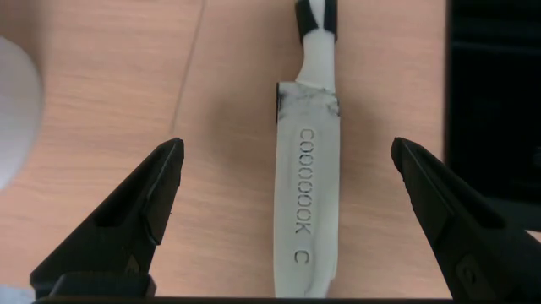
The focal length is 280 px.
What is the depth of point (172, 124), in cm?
23.2
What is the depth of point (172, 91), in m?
0.240
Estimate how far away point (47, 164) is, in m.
0.231
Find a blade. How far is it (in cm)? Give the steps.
Position in the image: (308, 194)
Edges: (277, 148), (340, 149)
Apparent size = sqrt((340 - 277)^2 + (149 - 148)^2) = 63 px
Physical size: about 4.5 cm
Distance = focal length * physical size / apparent size = 280 * 4.5 / 63 = 20.0 cm
